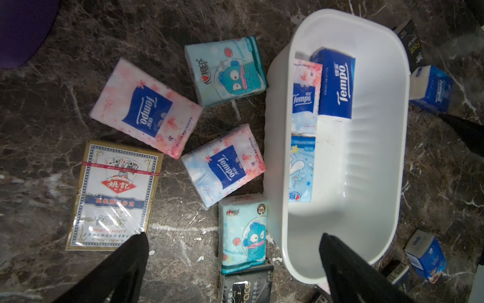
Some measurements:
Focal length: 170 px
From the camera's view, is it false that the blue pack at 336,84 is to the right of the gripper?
no
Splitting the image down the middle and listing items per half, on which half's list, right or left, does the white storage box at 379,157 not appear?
left
